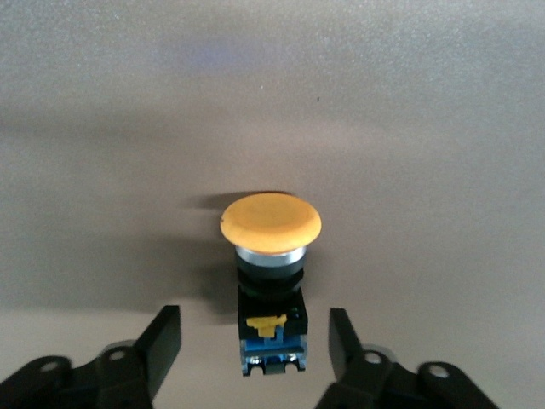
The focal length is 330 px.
Vertical direction from the gripper axis to the button seen at x=271, y=222 in wrist view	Up.
